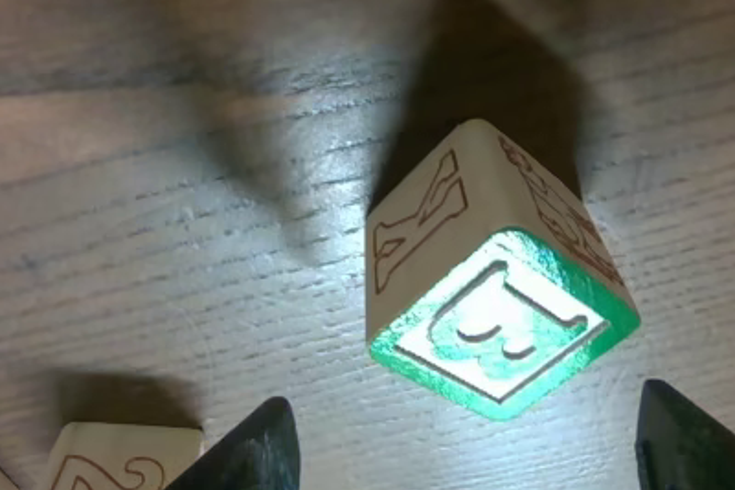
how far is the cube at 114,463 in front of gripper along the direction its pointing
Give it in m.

Around 0.021 m forward.

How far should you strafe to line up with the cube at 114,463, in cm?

For the cube at 114,463: 7.2 cm to the left.

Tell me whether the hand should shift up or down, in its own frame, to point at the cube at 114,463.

For pointing at the cube at 114,463, the required vertical shift in the tool frame is down.

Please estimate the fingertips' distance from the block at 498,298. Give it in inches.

approx 1.1 in

